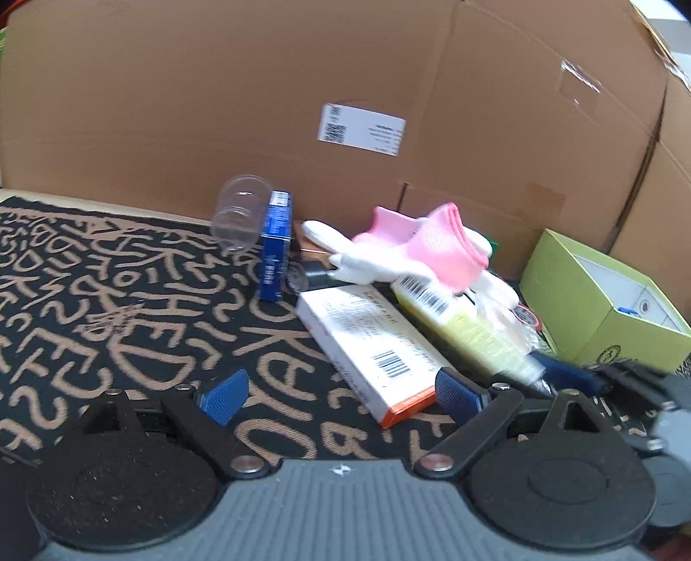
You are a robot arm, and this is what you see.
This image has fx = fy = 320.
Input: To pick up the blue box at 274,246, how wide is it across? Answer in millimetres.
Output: Approximately 20 millimetres.
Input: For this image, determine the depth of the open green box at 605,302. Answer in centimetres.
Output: Approximately 22.6 centimetres.
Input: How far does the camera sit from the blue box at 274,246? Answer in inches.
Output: Approximately 8.9 inches.
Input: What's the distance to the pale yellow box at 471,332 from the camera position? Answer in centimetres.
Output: Approximately 20.1 centimetres.
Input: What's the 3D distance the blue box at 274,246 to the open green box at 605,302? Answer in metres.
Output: Approximately 0.296 metres.
